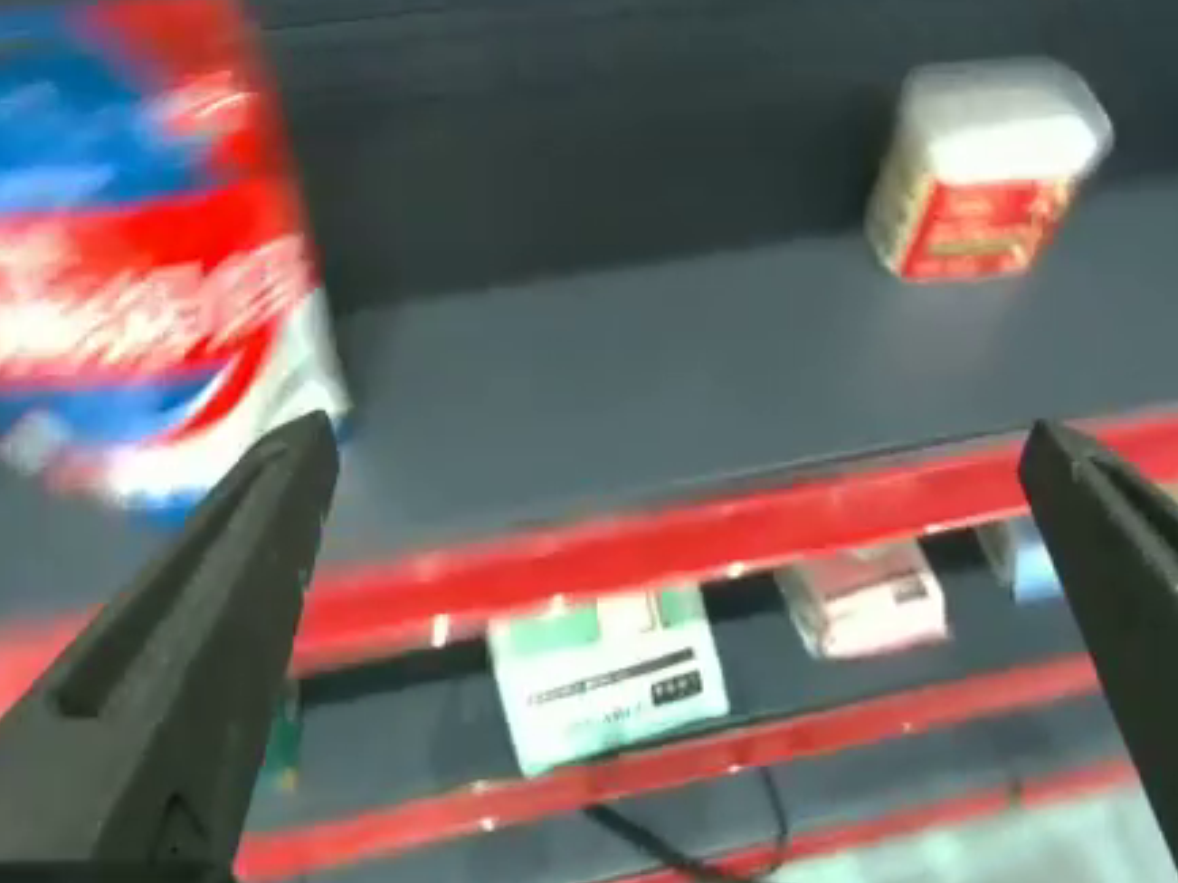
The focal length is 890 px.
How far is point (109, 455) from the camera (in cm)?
34.3
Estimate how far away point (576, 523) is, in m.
0.37
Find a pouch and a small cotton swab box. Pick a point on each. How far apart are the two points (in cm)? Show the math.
Pouch: at (74, 283), depth ≈ 28.8 cm
Small cotton swab box: at (986, 169), depth ≈ 38.6 cm
Offset across the image ≈ 34.4 cm
Depth offset = 38.6 - 28.8 = 9.8 cm
Straight-line distance = sqrt(offset across the image^2 + depth offset^2) = sqrt(34.4^2 + 9.8^2) = 35.8 cm
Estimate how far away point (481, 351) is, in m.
0.42
